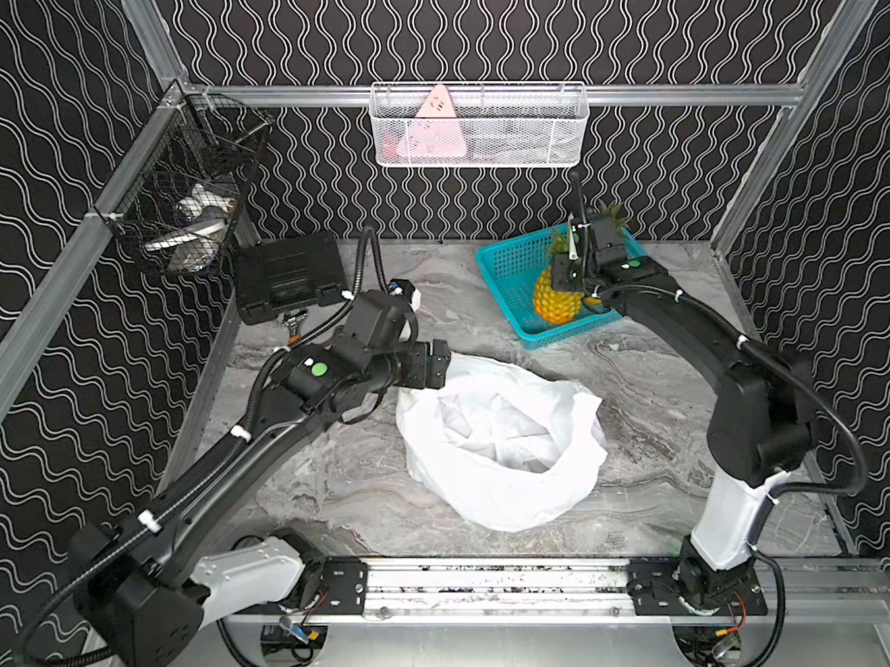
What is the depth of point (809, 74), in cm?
91.3
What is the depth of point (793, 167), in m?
1.006
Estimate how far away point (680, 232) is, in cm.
125.3
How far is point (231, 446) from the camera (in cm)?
44.8
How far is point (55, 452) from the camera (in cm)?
65.3
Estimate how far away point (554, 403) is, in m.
0.858
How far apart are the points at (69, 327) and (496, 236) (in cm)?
88.8
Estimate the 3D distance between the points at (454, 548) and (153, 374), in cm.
60.7
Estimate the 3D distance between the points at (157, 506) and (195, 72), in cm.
82.8
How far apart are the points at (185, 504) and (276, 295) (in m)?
0.697
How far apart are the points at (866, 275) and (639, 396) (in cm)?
72.0
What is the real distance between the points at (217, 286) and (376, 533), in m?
0.668
